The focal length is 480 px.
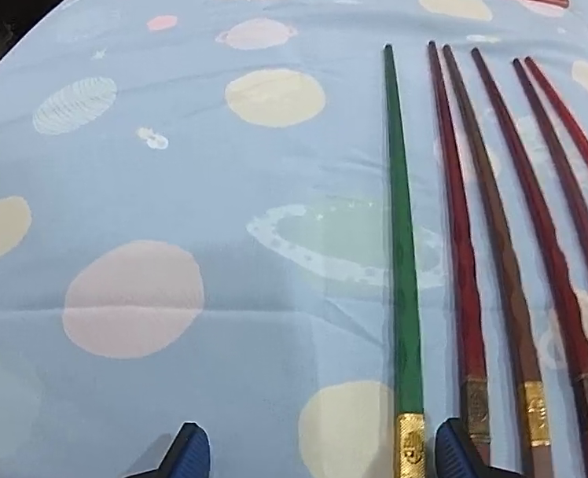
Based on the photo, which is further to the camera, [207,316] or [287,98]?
[287,98]

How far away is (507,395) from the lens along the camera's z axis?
0.416ft

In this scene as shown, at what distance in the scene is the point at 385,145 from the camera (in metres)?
0.20

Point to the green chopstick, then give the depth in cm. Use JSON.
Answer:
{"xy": [402, 294], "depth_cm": 14.9}

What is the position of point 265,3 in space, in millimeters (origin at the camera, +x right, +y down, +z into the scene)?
(-20, -154, 288)

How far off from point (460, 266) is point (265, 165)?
0.08 metres

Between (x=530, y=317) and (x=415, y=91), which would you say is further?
(x=415, y=91)

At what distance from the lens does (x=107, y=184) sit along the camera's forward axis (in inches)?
7.27

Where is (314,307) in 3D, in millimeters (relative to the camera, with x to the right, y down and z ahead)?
(6, 21, 147)

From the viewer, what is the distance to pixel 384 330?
0.465 ft

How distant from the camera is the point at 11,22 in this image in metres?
0.51

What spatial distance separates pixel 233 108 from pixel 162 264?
88 millimetres

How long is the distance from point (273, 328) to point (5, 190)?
140mm

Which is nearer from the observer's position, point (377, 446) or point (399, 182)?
point (377, 446)

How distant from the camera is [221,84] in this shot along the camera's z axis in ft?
0.74

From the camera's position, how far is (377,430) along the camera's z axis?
0.12m

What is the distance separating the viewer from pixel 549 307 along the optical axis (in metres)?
0.15

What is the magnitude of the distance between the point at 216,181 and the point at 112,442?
102 millimetres
